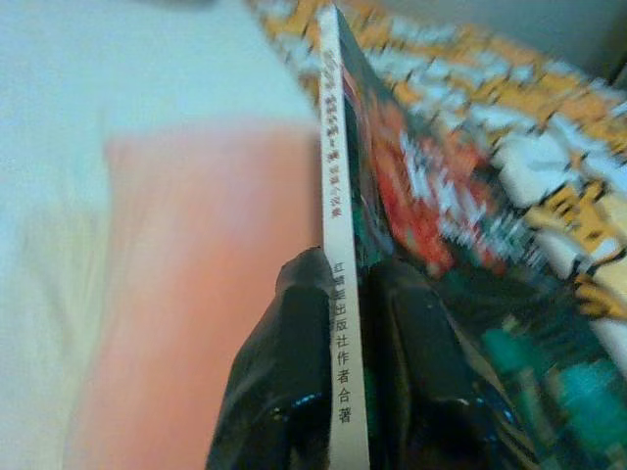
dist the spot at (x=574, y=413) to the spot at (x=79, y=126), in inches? Roughly 19.1 in.
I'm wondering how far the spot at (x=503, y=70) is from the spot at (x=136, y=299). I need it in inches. Roughly 34.2 in.
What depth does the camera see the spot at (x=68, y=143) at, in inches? Roughly 15.8 in.
